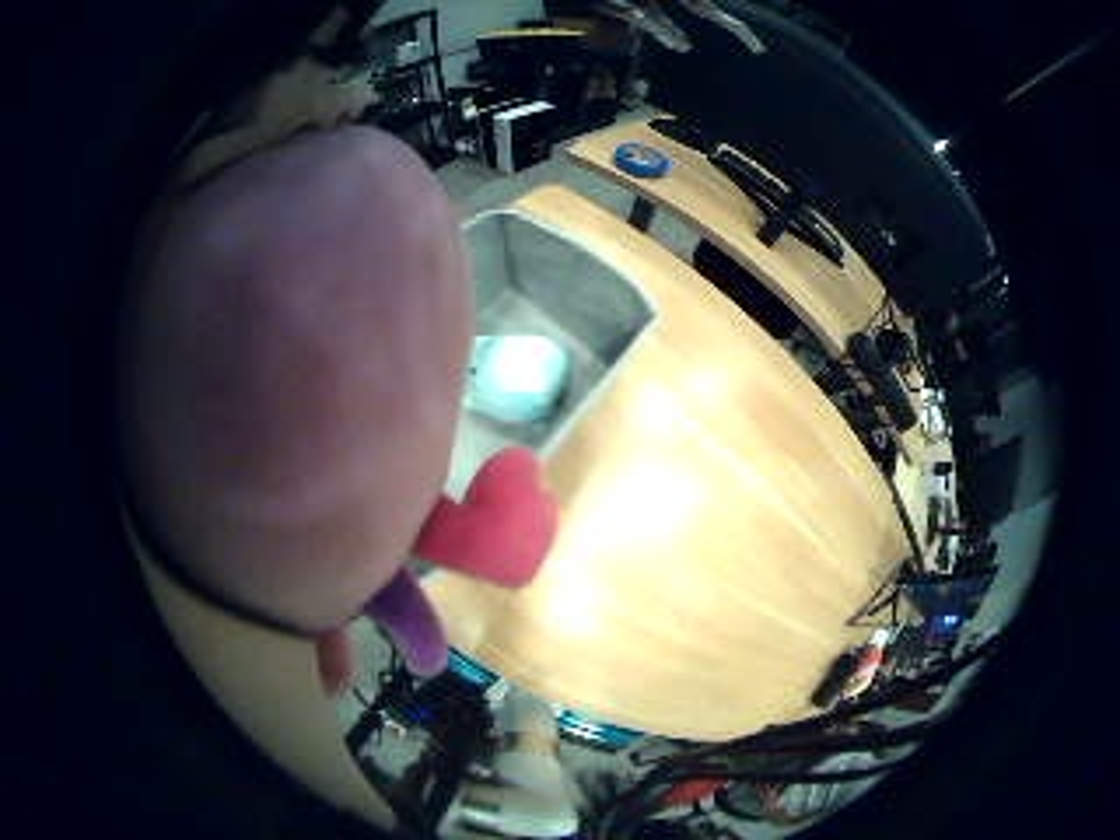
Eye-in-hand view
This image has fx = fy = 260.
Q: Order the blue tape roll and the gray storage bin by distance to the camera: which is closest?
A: gray storage bin
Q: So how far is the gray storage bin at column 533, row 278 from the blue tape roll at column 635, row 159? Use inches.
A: 14.9
